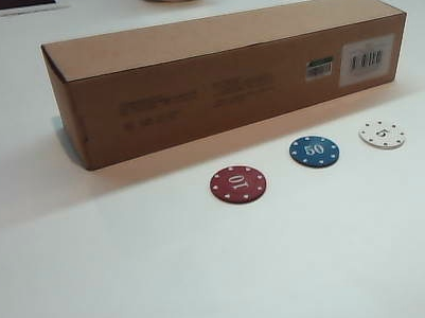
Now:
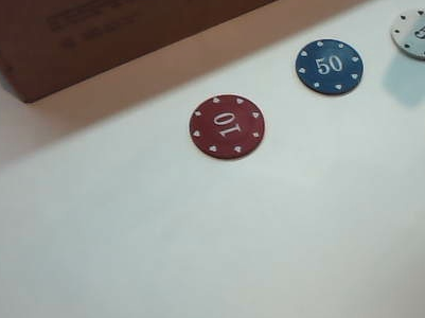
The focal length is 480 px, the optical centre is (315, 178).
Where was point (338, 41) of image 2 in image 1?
[321, 137]
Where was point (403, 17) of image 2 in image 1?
[367, 125]
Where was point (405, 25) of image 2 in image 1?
[369, 129]
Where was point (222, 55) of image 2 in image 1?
[235, 145]
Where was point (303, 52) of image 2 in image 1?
[295, 142]
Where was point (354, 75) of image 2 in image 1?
[332, 156]
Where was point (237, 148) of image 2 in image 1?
[246, 196]
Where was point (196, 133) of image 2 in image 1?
[215, 187]
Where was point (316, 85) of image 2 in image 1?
[304, 161]
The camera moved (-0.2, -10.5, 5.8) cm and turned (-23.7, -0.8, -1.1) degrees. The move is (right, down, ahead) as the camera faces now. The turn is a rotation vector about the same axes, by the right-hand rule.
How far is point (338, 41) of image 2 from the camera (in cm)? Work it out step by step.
Same point in image 1: (321, 137)
Lens distortion: small
Without the rotation = (321, 137) rotated by (23.7, 0.8, 1.1) degrees = (332, -83)
Disparity in y = -83 - 41 = -124 px
Pixels from centre = -83 - 178 = -261 px
Depth = (focal length · move down - pixels from centre · move ahead) / disparity = (480 · (-10.5) - (-261) · 5.8) / (-124) = (-5040 - (-1513.8)) / (-124) = -3526.2 / (-124) = 28.4 cm
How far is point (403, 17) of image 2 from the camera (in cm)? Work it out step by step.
Same point in image 1: (367, 125)
Lens distortion: small
Without the rotation = (367, 125) rotated by (23.7, 0.8, 1.1) degrees = (385, -98)
Disparity in y = -98 - 17 = -115 px
Pixels from centre = -98 - 178 = -276 px
Depth = (focal length · move down - pixels from centre · move ahead) / disparity = (480 · (-10.5) - (-276) · 5.8) / (-115) = (-5040 - (-1600.8)) / (-115) = -3439.2 / (-115) = 29.9 cm
